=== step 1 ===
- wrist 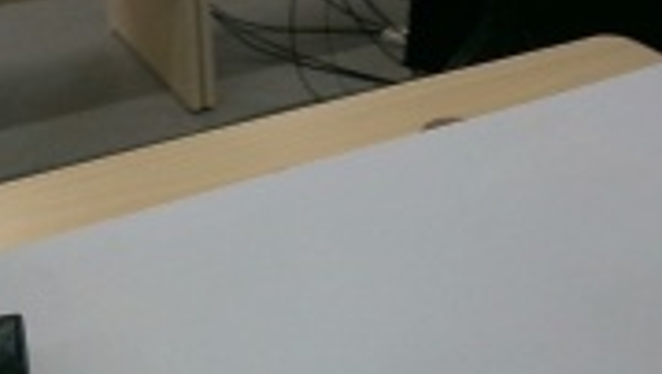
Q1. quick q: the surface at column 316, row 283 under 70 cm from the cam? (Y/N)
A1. Y

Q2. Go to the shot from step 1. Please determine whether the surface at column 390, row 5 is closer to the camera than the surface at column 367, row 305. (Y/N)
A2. N

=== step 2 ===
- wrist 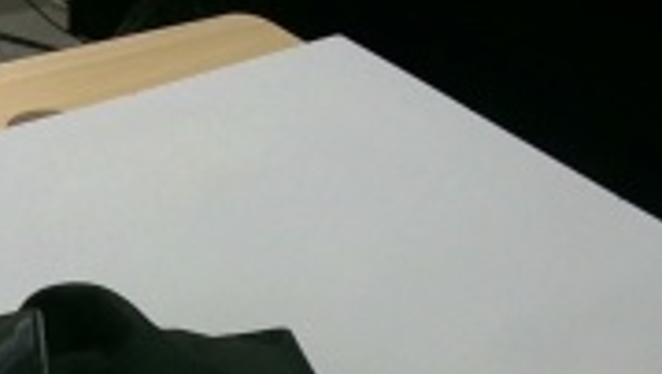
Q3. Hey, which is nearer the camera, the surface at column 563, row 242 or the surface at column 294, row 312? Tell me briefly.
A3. Pretty sure it's the surface at column 294, row 312.

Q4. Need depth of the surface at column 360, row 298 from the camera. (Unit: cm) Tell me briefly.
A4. Roughly 39.3 cm from the viewpoint.

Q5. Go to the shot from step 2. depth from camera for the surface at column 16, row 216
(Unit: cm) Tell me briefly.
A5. Maybe 39.5 cm.

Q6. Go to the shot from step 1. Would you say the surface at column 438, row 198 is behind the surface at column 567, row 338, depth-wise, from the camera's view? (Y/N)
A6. Y

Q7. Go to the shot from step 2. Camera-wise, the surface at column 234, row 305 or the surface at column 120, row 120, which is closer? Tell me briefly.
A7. The nearer one is the surface at column 234, row 305.

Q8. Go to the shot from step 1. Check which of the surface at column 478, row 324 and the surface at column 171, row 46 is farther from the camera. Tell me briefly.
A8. The farther one is the surface at column 171, row 46.

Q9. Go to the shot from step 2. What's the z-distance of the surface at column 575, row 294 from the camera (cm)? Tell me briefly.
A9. It's 42.4 cm away.

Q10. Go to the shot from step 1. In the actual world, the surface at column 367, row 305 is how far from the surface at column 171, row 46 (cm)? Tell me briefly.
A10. Best guess: 173.8 cm.

